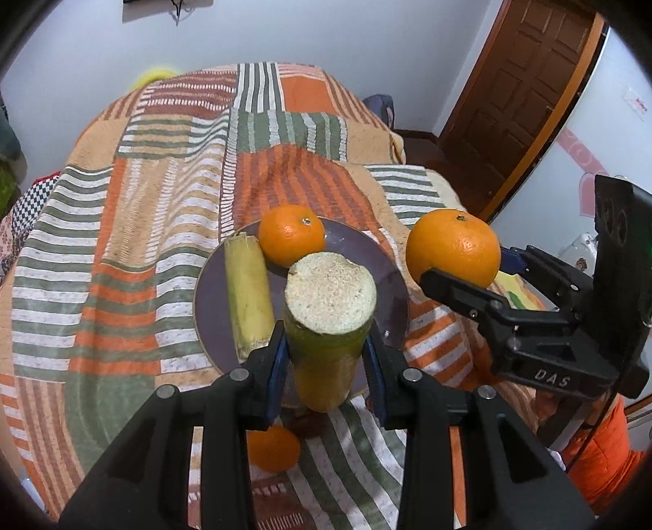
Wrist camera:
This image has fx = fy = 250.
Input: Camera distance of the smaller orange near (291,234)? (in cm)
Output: 21.3cm
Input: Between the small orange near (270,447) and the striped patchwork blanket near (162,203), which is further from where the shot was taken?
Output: the striped patchwork blanket
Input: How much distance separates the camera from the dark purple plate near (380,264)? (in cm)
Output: 25.2cm
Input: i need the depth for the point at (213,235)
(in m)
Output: 0.249m
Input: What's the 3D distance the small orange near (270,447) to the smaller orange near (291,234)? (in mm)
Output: 168mm
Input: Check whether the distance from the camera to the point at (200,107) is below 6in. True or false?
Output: false
